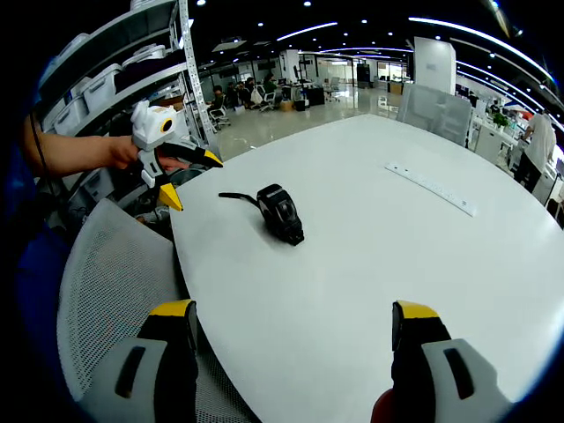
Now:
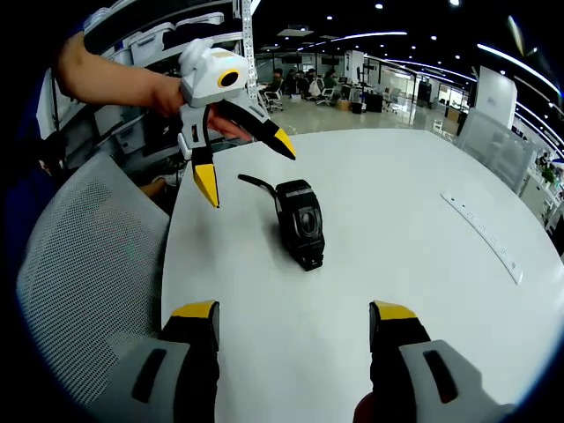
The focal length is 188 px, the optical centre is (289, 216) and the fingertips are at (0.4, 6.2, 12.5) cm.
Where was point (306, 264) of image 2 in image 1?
[293, 240]
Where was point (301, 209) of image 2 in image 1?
[280, 202]
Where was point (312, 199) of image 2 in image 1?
[285, 194]
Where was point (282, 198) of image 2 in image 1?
[265, 199]
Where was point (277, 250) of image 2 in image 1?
[269, 238]
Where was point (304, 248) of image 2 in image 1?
[288, 229]
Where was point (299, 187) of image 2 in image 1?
[274, 189]
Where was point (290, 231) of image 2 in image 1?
[276, 220]
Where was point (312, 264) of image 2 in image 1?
[297, 239]
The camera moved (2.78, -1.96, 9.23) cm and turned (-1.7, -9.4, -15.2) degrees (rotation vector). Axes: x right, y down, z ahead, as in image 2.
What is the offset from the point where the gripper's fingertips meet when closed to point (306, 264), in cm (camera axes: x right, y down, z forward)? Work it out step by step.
Match in image 1: (293, 240)
Lens distortion: small
Without the rotation = (293, 240) rotated by (1.7, 9.4, 15.2) degrees = (318, 239)
Disparity in y = 239 - 264 = -25 px
Pixels from centre = 239 - 216 = 23 px
Depth = (focal length * move down - pixels from centre * move ahead) / disparity = (188 * (-1.96) - 23 * 9.23) / (-25) = (-368.48 - 212.29) / (-25) = -580.77 / (-25) = 23.2 cm
Right of the camera: about 2.3 cm
Down from the camera: about 6.1 cm
From the fingertips = (right, down, depth) - fingertips = (2.3, 6.1, 23.2) - (0.4, 6.2, 12.5) = (1.9, -0.1, 10.7) cm
If I closed now, would that point be between the fingertips? no
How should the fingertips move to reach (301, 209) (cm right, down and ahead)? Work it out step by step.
Match in image 1: (280, 202)
Lens distortion: small
Without the rotation = (280, 202) rotated by (1.7, 9.4, 15.2) degrees = (315, 199)
Disparity in x = 315 - 301 = 14 px
Pixels from centre = 315 - 289 = 26 px
Depth = (focal length * move right - pixels from centre * move ahead) / disparity = (188 * 2.78 - 26 * 9.23) / 14 = (522.64 - 239.98) / 14 = 282.66 / 14 = 20.2 cm
Right of the camera = (x - centre x) * depth / focal length = (301 - 289) * 20.2 / 188 = 1.3 cm
Down from the camera = (y - centre y) * depth / focal length = (209 - 216) * 20.2 / 188 = -0.8 cm
From the fingertips = (right, down, depth) - fingertips = (1.3, -0.8, 20.2) - (0.4, 6.2, 12.5) = (0.9, -7.0, 7.7) cm
If I closed now, would that point be between the fingertips? no
